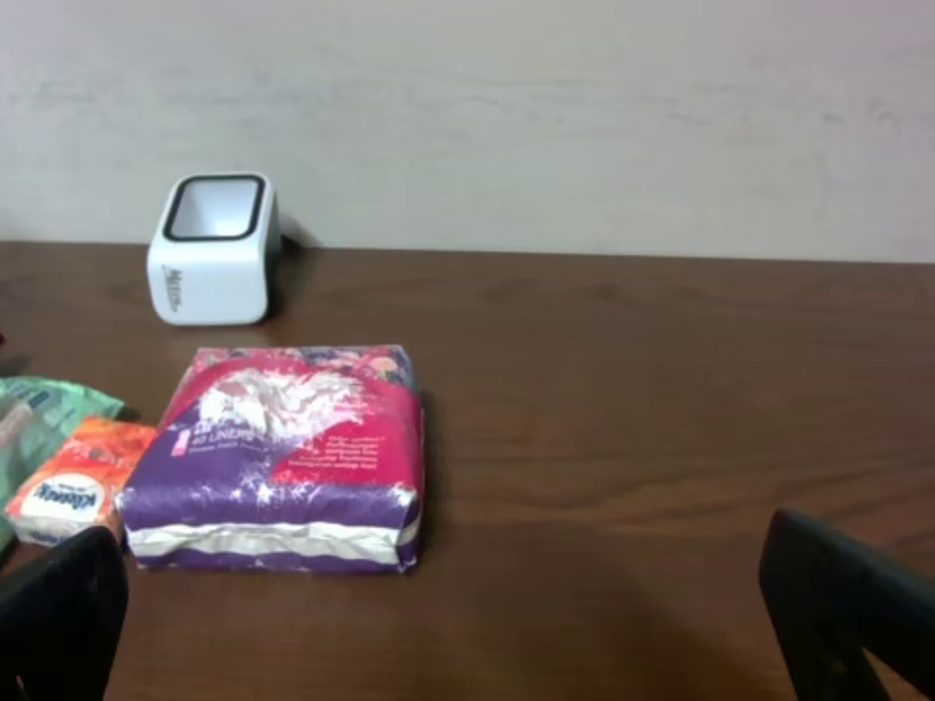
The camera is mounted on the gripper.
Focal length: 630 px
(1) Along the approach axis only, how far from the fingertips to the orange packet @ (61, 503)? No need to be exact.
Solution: 6 inches
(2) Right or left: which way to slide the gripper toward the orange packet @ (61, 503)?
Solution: left
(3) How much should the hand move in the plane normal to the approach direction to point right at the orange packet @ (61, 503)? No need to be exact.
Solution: 7 inches to the left; 4 inches down
